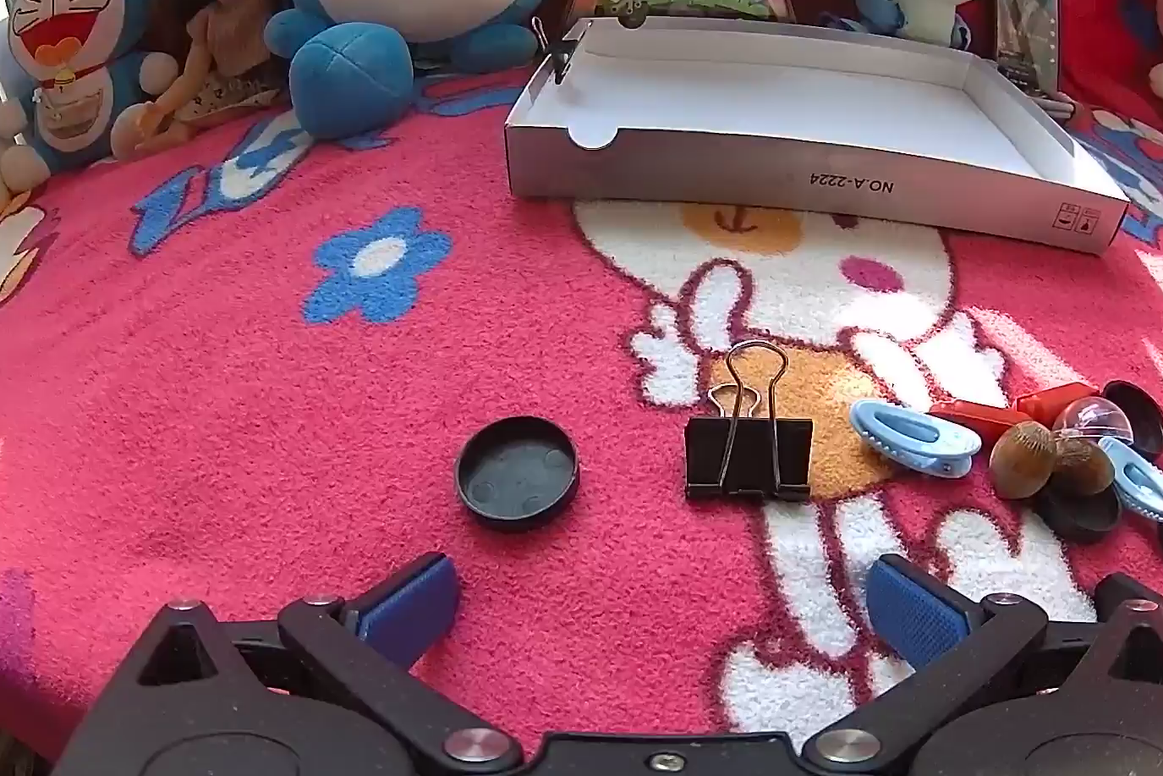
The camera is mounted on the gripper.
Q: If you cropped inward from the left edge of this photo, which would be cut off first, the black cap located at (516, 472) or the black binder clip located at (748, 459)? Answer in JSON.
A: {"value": "the black cap"}
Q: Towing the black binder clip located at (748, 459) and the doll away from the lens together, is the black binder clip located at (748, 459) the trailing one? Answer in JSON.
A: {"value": "yes"}
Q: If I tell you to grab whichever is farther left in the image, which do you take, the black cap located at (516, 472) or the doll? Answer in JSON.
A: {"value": "the doll"}
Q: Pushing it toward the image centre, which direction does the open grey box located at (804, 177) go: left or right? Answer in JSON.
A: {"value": "left"}
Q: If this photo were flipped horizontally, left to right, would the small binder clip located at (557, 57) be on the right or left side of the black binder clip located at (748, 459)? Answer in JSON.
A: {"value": "right"}
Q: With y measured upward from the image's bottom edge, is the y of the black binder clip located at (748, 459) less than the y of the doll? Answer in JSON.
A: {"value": "yes"}
